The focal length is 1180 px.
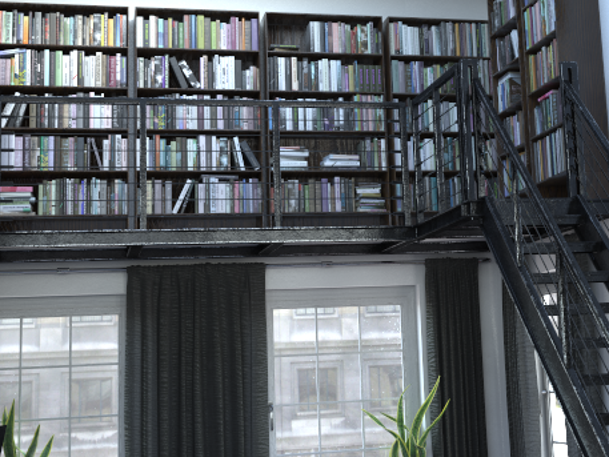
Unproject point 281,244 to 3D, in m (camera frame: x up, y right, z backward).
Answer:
(-0.10, -0.14, -7.78)

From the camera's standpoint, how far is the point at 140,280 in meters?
8.22

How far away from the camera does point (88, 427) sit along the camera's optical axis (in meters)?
8.27

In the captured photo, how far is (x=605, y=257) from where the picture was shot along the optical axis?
20.8 feet

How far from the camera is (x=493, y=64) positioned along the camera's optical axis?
8089mm

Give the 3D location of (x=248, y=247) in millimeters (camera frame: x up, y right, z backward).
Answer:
(-127, -385, -8412)

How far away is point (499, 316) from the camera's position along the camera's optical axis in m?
8.73

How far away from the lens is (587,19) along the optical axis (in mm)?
6964

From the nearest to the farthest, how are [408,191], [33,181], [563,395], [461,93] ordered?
[563,395] < [461,93] < [408,191] < [33,181]

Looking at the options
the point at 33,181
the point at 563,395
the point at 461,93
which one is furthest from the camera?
the point at 33,181

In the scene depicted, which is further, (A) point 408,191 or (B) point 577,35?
(A) point 408,191

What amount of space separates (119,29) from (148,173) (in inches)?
39.9

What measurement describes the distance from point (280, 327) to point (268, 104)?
5.78 feet

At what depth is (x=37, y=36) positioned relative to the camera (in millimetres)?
8112

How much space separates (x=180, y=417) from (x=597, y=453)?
363cm

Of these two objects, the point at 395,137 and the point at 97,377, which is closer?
the point at 395,137

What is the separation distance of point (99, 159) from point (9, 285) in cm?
102

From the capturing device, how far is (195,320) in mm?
8218

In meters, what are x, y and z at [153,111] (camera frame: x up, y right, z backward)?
(0.81, -1.02, -8.19)

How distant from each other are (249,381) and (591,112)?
3032 millimetres

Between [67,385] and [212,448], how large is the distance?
1.07m

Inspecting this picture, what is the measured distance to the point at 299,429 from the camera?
8.52m
